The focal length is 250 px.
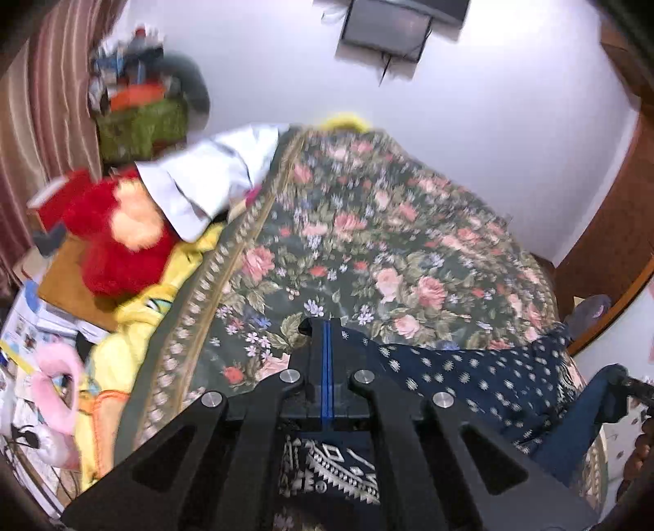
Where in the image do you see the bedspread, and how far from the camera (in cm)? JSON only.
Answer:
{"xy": [368, 229], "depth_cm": 48.2}

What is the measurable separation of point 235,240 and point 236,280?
82 millimetres

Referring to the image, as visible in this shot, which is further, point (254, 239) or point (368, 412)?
point (254, 239)

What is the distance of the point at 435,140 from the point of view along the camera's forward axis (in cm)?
123.8

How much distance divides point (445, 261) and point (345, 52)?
48.41 inches

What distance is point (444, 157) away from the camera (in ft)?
4.262

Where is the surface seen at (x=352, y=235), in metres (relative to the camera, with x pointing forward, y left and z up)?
(0.436, -0.043, 0.048)

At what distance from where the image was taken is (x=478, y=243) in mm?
458

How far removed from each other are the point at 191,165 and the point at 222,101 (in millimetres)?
1102

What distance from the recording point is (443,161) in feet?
4.336

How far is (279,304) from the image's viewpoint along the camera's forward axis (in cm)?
31.2

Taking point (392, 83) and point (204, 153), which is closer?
point (204, 153)

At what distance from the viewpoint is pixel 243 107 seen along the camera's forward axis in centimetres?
120.4

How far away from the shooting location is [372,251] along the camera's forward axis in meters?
0.401

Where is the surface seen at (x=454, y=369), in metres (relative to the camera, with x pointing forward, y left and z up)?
(0.249, -0.148, -0.125)

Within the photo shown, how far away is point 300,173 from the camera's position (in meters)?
0.512

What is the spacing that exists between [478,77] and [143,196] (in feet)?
5.139

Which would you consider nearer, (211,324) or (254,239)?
(211,324)
